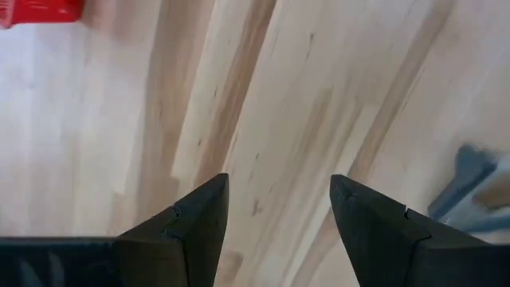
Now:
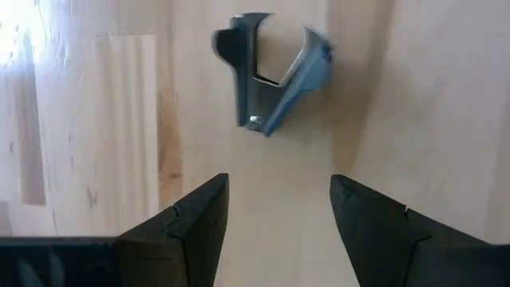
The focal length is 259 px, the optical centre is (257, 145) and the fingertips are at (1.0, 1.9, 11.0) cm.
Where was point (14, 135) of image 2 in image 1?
[206, 133]
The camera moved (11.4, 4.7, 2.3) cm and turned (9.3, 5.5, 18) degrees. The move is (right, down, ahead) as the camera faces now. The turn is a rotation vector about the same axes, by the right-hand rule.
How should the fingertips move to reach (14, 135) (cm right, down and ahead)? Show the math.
Same point in image 1: (206, 133)
Lens distortion: small
Without the rotation = (206, 133) rotated by (-9.3, -5.5, -18) degrees = (185, 196)
Parallax in x = 185 − 14 = 171 px
Pixels from centre = 185 − 257 = -72 px
Depth = (focal length × move right − pixels from centre × move ahead) ÷ parallax = (259 × 11.4 − (-72) × 2.3) ÷ 171 = (2952.6 − (-165.6)) ÷ 171 = 3118.2 ÷ 171 = 18.2 cm
Right of the camera ≈ -17.3 cm
Down from the camera ≈ -0.8 cm
Offset = (right, down, depth) − fingertips = (-17.3, -0.8, 18.2) − (1.0, 1.9, 11.0) = (-18.3, -2.7, 7.2) cm
Would the fingertips close on that exact spot? no
